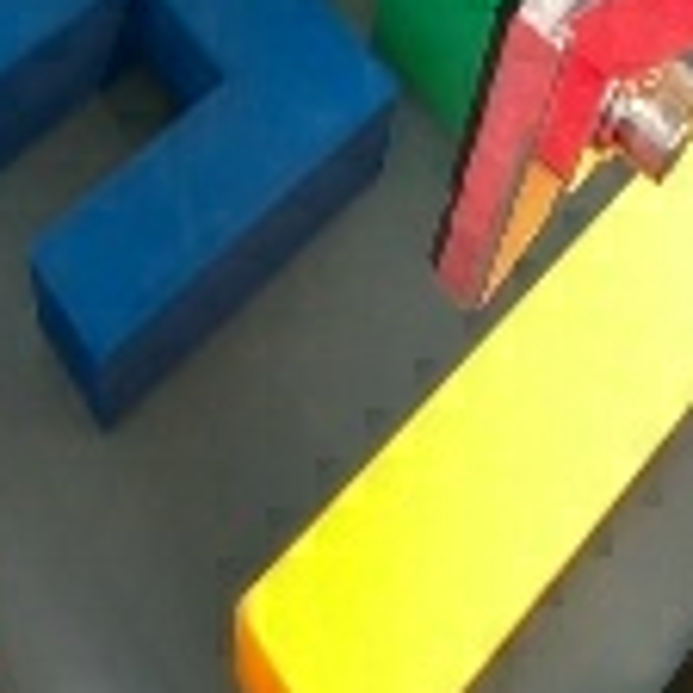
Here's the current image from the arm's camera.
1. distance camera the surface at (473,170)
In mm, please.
129 millimeters
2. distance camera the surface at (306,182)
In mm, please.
251 millimeters
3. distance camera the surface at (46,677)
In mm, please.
221 millimeters
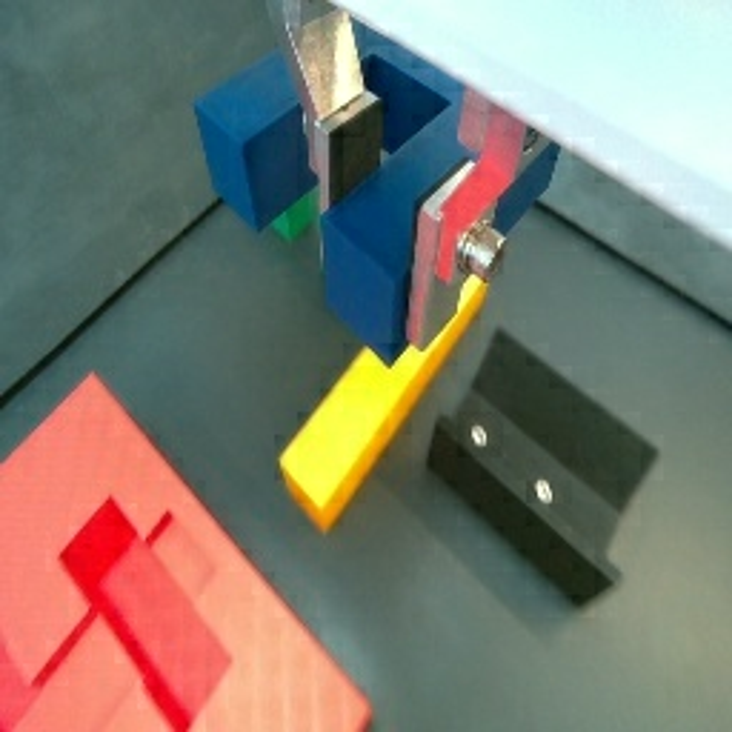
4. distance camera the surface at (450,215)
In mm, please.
119 millimeters
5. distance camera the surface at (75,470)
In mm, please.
262 millimeters
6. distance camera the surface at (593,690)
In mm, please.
261 millimeters
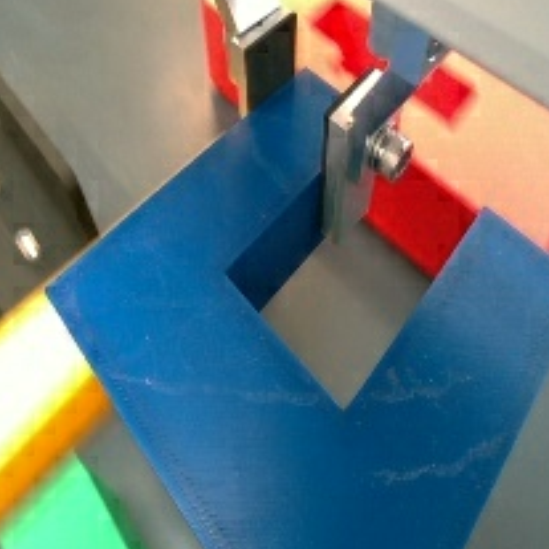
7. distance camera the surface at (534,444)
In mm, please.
201 millimeters
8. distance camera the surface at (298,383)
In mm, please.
102 millimeters
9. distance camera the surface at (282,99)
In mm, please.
152 millimeters
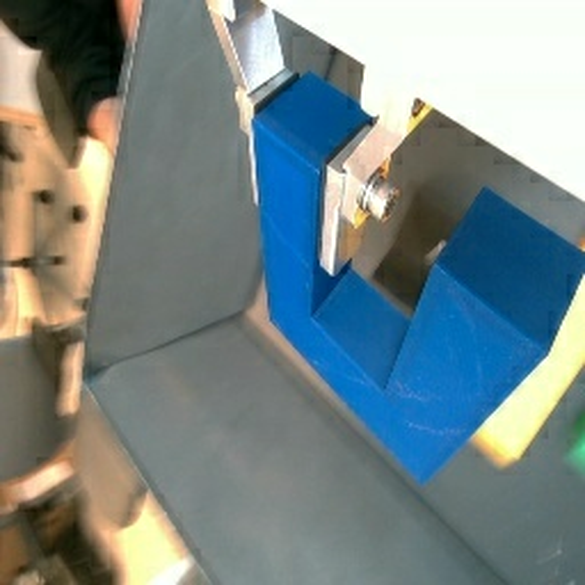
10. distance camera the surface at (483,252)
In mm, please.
98 millimeters
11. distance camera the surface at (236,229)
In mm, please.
474 millimeters
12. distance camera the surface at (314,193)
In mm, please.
117 millimeters
